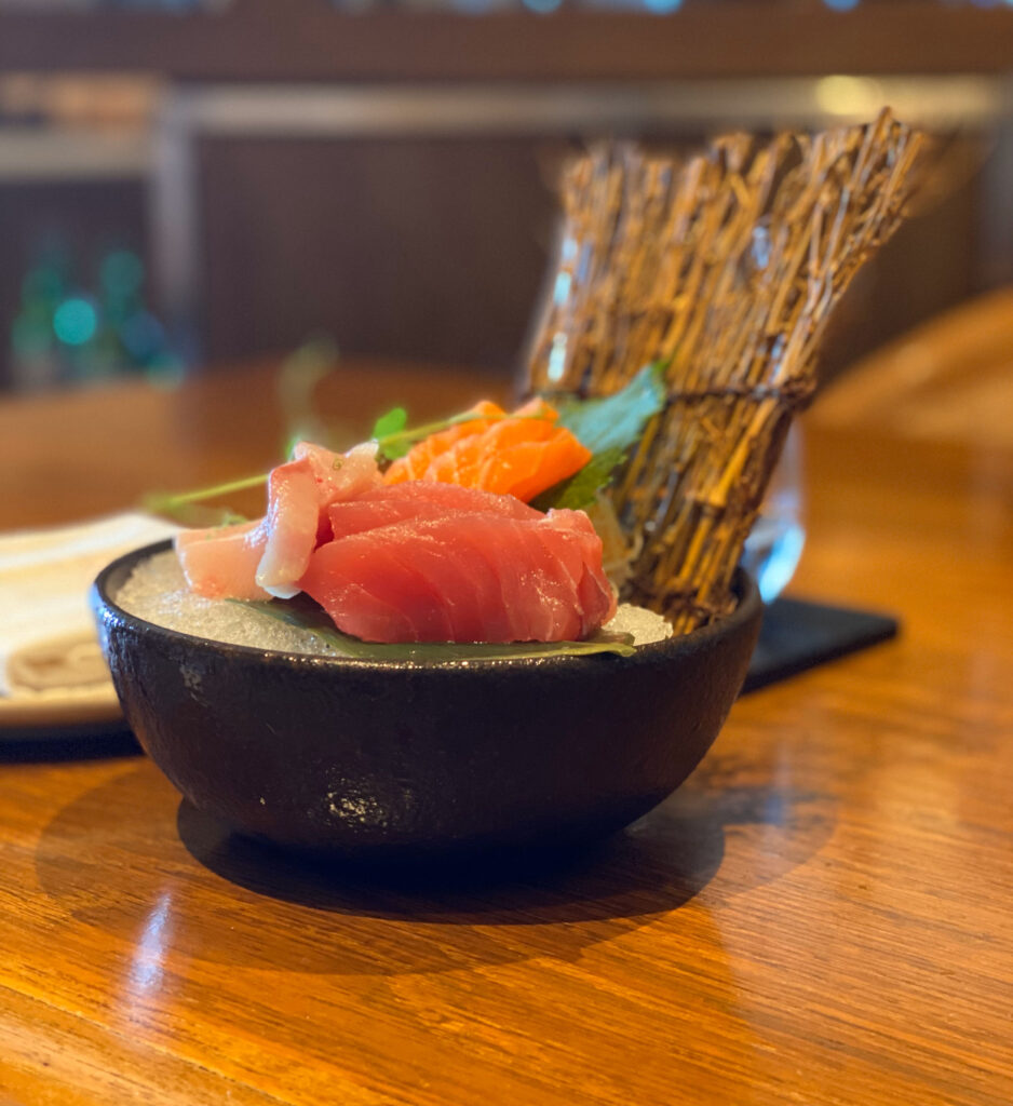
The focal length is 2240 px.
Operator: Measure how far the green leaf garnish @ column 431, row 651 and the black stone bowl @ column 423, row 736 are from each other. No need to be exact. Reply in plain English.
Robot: 0.02 metres
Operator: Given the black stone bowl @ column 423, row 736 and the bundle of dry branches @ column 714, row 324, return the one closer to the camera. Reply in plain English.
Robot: The black stone bowl is the nearer one.
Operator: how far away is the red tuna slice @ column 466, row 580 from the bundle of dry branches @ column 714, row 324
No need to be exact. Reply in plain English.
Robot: Approximately 0.18 metres.
